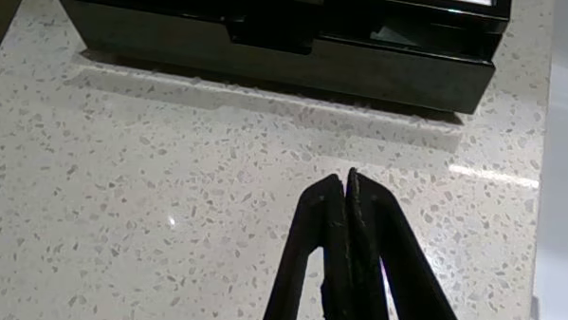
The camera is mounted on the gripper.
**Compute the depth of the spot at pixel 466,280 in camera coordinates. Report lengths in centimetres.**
It's roughly 29.5 centimetres from the lens.

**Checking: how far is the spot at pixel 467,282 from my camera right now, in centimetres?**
It's roughly 29.5 centimetres from the lens.

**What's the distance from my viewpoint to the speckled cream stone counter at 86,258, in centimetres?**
It's about 30.8 centimetres away.

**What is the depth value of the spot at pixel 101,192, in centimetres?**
Depth: 32.4 centimetres.

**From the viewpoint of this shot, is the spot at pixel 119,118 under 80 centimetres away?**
yes

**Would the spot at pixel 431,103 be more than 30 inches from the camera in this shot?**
no

